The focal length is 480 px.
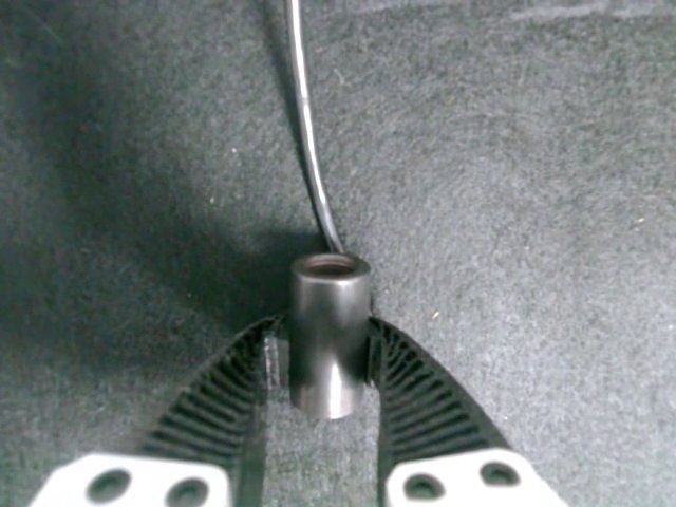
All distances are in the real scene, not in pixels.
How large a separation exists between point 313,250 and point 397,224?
23 millimetres

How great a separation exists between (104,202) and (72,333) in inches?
1.41

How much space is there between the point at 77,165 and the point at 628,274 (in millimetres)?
147

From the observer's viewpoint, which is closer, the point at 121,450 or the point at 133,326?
the point at 121,450

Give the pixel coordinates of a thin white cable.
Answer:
(307, 127)

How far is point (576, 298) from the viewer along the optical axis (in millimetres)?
131

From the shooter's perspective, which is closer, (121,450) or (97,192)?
(121,450)

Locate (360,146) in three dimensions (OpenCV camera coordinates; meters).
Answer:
(0.007, -0.026, 0.123)

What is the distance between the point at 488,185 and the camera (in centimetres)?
12.6

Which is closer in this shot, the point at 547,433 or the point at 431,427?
the point at 431,427

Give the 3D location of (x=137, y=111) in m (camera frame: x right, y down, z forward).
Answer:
(-0.049, -0.034, 0.120)

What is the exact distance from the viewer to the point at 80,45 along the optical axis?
0.118 metres

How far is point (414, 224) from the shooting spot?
12.6cm

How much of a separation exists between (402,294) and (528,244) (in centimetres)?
3.6

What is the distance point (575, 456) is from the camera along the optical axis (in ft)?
0.448

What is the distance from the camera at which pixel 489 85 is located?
122 millimetres

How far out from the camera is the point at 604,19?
122 millimetres

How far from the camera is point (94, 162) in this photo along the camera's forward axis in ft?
0.398

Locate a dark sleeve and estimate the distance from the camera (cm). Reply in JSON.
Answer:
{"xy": [330, 333], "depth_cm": 10.7}
